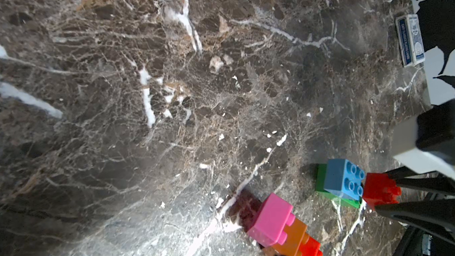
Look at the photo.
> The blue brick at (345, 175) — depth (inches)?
About 9 inches.
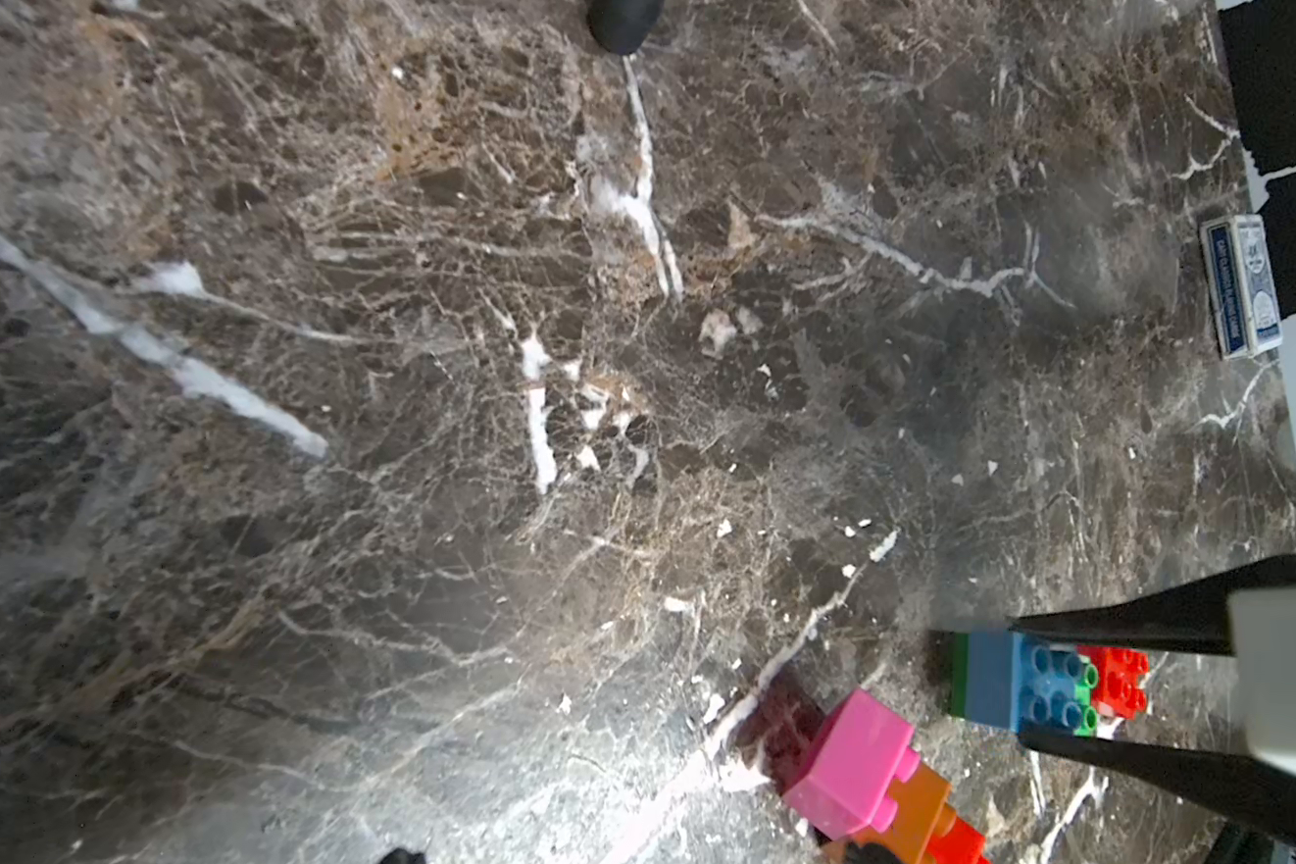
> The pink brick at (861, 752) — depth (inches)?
About 7 inches.
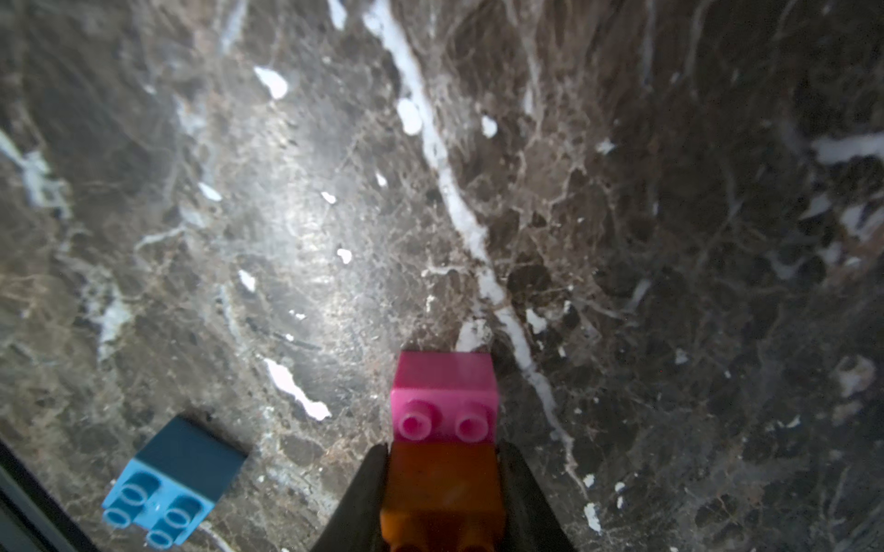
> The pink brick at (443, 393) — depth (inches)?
About 3 inches.
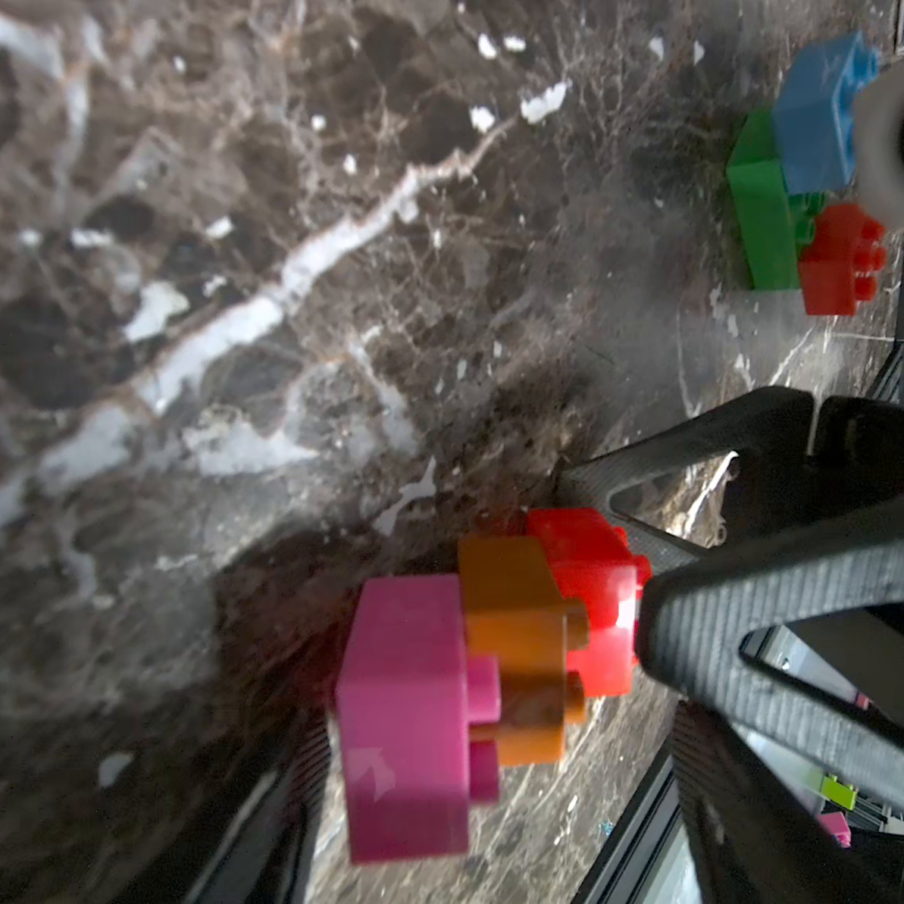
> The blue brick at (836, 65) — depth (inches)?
About 7 inches.
